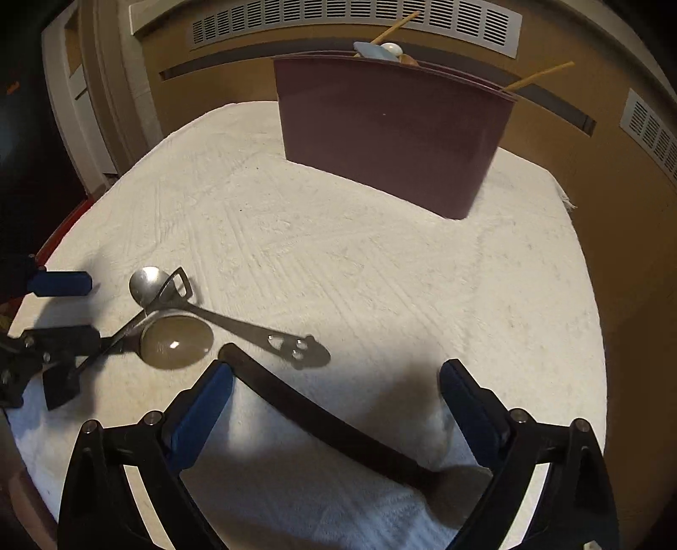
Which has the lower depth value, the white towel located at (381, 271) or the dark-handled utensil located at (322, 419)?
dark-handled utensil

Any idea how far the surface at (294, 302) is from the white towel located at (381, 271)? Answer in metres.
0.053

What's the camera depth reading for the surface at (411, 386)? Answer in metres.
0.112

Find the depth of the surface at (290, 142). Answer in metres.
0.209

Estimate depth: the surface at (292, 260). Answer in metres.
0.154

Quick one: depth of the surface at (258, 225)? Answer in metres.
0.172

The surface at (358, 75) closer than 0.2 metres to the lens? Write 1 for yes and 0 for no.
1

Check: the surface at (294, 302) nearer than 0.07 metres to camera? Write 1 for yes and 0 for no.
0

